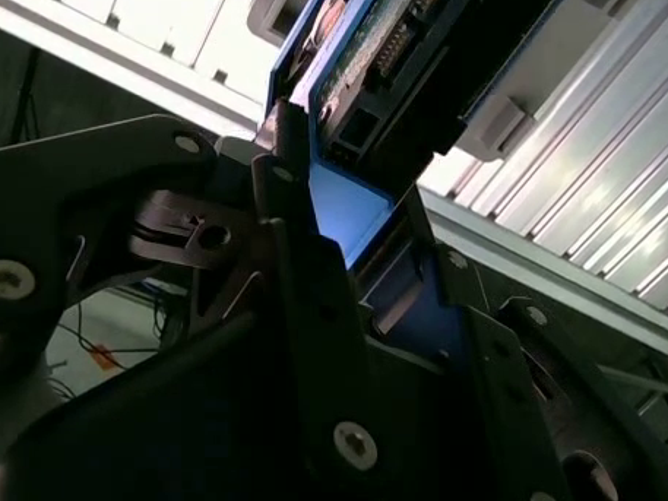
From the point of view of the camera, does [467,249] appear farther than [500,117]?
Yes

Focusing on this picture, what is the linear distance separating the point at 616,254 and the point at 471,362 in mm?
451

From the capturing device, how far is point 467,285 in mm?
119

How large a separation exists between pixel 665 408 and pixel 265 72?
67.09 inches

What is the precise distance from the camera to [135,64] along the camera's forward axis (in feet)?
1.259

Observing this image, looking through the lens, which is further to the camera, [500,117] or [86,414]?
[500,117]

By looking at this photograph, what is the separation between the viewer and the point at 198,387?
2.78 inches

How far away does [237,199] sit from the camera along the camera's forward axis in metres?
0.110

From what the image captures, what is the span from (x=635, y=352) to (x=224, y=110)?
1.537 metres

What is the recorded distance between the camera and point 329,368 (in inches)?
2.96

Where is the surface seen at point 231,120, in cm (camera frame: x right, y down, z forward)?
(-7.4, -9.4, 40.8)

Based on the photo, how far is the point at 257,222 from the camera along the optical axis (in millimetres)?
101

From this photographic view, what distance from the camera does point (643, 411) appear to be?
1669mm

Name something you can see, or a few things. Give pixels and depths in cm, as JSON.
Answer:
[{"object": "disk", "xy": [415, 22], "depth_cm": 11.8}]

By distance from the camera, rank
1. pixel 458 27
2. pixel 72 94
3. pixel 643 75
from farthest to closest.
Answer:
1. pixel 72 94
2. pixel 643 75
3. pixel 458 27

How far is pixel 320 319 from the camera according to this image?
0.082 m

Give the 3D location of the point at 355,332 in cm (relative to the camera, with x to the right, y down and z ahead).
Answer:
(0.3, 1.1, 8.3)

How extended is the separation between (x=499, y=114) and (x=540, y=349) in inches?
12.24
